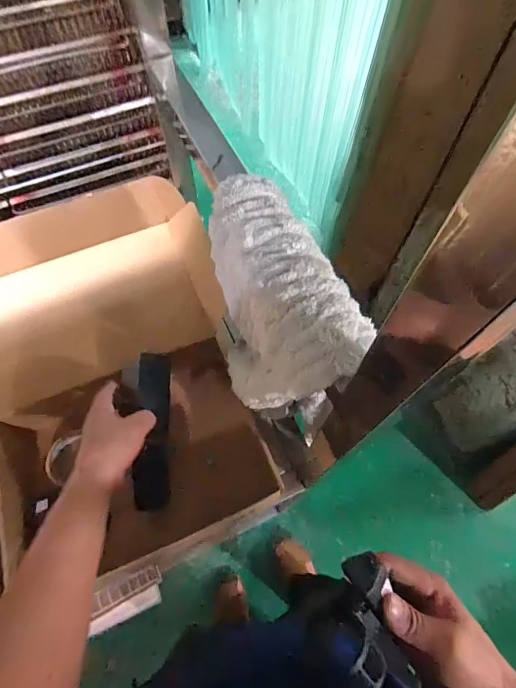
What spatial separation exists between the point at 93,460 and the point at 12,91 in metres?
0.708

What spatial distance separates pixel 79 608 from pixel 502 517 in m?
1.382

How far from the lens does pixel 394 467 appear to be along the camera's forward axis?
4.632ft

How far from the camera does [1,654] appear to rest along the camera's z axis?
31.2 cm

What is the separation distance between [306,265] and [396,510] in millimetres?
1340

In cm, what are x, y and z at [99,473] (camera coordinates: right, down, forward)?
(-17.1, 14.0, 40.8)

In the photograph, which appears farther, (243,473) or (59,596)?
(243,473)

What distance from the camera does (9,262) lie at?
2.216ft

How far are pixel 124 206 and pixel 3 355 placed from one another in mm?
323

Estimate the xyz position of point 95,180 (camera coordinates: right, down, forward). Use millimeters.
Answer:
(-357, -358, 826)

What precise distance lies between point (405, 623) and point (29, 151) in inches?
37.14

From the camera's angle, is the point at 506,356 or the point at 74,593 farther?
the point at 506,356

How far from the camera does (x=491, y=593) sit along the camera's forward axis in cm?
120.1

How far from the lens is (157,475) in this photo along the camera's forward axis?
594 mm

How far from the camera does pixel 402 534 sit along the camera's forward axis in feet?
4.440

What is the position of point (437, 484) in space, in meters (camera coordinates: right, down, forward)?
(0.654, 0.514, 1.380)

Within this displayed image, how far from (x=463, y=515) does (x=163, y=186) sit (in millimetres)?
1408

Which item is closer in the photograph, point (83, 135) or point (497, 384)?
point (83, 135)

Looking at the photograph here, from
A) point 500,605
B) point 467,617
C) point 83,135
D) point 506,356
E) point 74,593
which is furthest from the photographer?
point 500,605

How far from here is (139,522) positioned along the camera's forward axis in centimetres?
57.0

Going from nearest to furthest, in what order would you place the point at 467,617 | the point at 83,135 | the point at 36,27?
the point at 467,617 → the point at 36,27 → the point at 83,135

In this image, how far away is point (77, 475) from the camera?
0.405 meters

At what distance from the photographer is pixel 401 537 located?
1351mm
